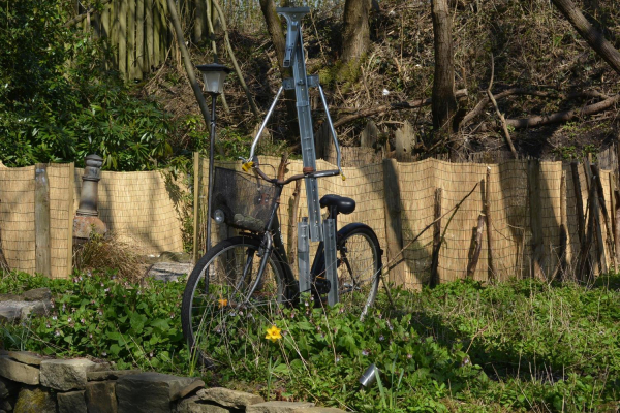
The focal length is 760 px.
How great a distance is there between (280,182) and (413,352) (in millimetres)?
1401

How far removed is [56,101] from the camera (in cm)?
1179

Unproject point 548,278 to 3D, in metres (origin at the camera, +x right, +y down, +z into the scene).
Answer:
(2.63, 0.79, 8.34)

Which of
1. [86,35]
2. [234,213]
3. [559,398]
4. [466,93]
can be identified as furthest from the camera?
[86,35]

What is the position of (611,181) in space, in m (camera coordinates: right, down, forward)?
(3.70, -0.31, 9.28)

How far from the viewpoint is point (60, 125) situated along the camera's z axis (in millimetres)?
11617

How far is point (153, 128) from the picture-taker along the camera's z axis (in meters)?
12.5

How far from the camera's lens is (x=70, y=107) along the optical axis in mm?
12000

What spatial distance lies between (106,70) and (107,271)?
7642 millimetres

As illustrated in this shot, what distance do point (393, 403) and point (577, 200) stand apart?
554 centimetres

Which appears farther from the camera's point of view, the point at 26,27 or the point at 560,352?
the point at 26,27

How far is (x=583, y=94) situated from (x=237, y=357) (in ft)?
33.5

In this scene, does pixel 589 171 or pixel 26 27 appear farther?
pixel 26 27

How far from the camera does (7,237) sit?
29.8 ft

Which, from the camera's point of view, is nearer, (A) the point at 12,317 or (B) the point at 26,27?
(A) the point at 12,317

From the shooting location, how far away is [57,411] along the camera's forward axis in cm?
490

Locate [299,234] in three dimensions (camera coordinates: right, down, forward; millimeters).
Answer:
(-72, 188, 4996)

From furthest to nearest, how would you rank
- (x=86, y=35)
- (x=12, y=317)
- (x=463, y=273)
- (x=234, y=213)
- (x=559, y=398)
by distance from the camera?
(x=86, y=35) → (x=463, y=273) → (x=12, y=317) → (x=234, y=213) → (x=559, y=398)

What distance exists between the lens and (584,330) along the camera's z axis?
547 cm

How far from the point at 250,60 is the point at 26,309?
1140 cm

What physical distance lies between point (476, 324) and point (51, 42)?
8.74m

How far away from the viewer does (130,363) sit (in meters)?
4.72

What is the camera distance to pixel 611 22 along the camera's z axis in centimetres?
1409
